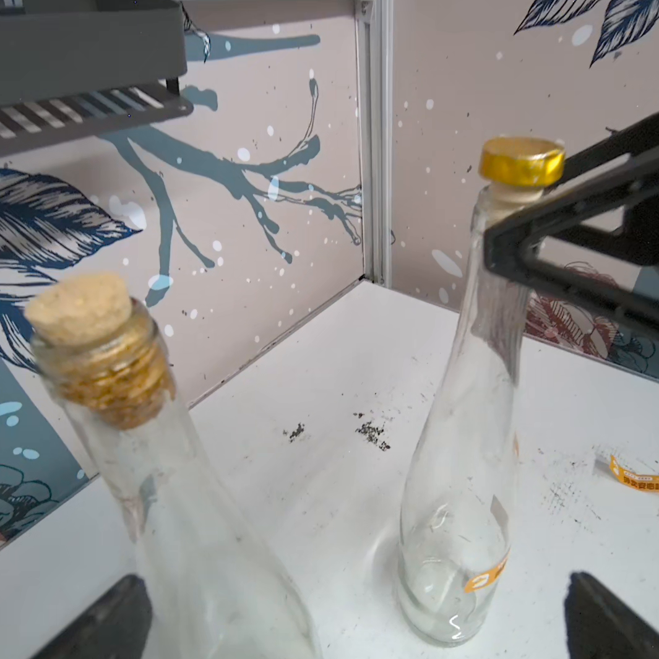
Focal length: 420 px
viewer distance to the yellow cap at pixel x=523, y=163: 0.144 meters
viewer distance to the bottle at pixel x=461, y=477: 0.226 meters
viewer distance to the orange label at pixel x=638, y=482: 0.435 meters
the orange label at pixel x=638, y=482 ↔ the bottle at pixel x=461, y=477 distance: 0.323 meters
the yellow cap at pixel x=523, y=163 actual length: 0.028 meters
